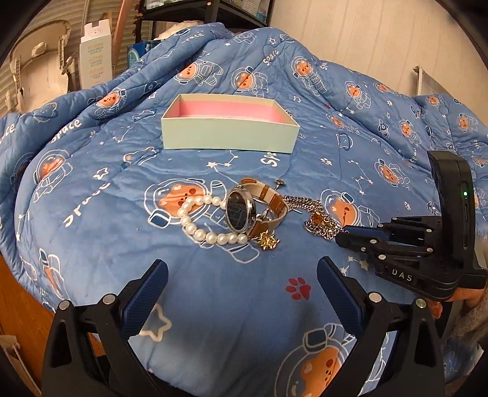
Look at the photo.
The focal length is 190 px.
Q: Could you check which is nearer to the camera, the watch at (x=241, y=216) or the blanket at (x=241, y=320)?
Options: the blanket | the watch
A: the blanket
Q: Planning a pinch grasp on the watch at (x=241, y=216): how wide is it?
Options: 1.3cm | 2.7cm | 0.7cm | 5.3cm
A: 5.3cm
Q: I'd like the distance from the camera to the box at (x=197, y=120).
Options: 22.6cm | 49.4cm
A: 22.6cm
